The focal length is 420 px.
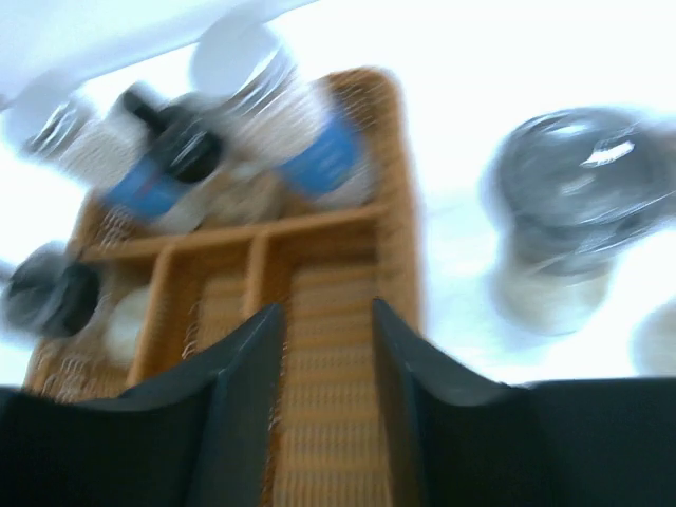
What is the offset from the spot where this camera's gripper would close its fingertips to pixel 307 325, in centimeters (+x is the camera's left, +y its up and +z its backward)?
(1.8, -3.0, -15.1)

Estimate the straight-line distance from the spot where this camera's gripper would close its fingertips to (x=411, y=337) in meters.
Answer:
0.05

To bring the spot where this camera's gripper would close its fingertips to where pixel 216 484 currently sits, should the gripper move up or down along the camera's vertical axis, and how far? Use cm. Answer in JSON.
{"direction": "down", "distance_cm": 2.0}

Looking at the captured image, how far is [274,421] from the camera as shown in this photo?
10.94 inches

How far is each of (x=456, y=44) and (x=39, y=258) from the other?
14.39 inches

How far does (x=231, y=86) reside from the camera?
0.651 feet

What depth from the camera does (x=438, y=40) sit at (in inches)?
14.72

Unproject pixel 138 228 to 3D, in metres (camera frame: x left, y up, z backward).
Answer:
(0.193, 0.027, -0.397)

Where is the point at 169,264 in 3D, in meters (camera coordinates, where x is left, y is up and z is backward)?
(0.128, -0.006, -0.312)

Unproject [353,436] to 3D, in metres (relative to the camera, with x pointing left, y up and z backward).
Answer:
(-0.008, -0.112, -0.258)

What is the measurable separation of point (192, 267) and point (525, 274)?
0.25 m

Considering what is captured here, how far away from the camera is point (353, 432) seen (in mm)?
259

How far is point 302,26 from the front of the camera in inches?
17.96

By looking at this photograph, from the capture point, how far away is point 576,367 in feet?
0.78

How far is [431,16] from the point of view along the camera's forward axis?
0.39m

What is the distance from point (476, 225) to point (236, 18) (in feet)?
0.65

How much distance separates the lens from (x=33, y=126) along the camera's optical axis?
0.26 meters

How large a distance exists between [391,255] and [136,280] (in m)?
0.24

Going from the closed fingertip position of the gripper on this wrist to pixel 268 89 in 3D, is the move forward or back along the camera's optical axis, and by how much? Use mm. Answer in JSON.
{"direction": "forward", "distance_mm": 53}

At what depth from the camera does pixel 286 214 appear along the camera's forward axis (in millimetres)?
346

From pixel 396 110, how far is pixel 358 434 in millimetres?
212

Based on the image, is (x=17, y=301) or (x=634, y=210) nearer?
(x=634, y=210)

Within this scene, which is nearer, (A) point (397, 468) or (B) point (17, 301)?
(A) point (397, 468)

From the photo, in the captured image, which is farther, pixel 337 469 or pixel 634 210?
pixel 337 469

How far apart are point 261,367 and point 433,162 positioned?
0.26 m

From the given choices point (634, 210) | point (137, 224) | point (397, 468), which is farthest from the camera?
point (137, 224)

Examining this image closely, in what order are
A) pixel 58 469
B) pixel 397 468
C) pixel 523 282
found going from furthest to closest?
pixel 523 282 → pixel 397 468 → pixel 58 469
